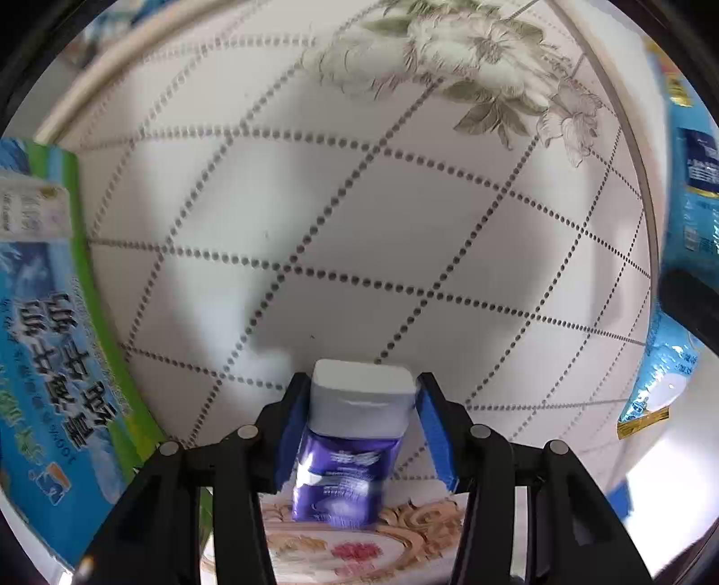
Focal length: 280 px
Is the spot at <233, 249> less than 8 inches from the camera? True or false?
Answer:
True.
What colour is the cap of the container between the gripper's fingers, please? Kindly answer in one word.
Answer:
White
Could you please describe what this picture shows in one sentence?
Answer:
A black two-fingered gripper is around a small container, above a patterned surface with colourful packages at the left and right.
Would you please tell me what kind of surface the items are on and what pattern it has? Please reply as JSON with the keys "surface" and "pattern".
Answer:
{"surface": "light-coloured tabletop or table covering", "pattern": "dotted diamond lattice with flowers"}
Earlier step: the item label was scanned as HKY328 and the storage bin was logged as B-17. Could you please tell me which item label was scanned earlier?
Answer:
The item label scanned earlier was HKY328.
